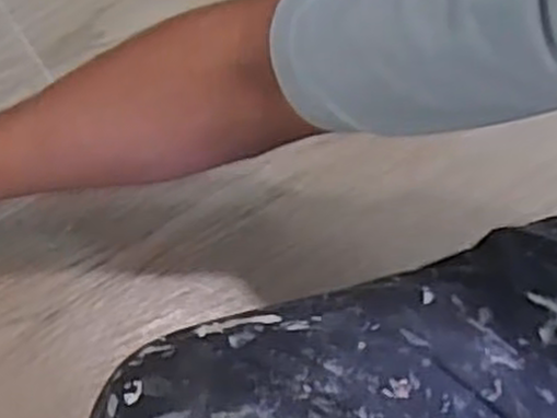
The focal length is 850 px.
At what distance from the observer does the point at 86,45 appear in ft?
2.106

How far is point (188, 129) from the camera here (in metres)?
0.435

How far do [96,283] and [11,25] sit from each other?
212 millimetres

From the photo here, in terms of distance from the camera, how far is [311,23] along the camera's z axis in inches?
14.93

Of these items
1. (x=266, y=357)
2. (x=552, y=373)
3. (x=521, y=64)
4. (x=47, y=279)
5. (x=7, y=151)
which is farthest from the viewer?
(x=47, y=279)

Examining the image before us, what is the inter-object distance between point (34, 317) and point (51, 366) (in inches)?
1.44

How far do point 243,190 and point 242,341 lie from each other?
249mm

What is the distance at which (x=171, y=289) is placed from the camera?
0.599m

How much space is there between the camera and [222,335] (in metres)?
0.387

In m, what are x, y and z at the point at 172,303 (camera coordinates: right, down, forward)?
(-0.075, 0.067, 0.596)

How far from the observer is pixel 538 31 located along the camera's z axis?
302mm

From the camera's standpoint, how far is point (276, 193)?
62.3 cm

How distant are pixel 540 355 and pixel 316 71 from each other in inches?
6.64

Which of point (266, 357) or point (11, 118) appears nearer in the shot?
point (266, 357)

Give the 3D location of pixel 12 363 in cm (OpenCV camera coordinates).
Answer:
(-18.1, 10.6, 56.1)

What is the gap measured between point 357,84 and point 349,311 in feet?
0.342

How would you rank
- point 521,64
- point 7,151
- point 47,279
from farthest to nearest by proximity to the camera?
point 47,279 > point 7,151 > point 521,64

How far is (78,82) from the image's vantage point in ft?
1.490

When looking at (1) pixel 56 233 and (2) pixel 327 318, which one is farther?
(1) pixel 56 233

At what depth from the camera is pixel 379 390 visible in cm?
38.0

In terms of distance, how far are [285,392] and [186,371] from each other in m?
0.043

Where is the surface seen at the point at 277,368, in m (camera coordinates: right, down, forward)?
(-0.001, 0.068, 0.368)

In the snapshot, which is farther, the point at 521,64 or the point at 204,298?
the point at 204,298
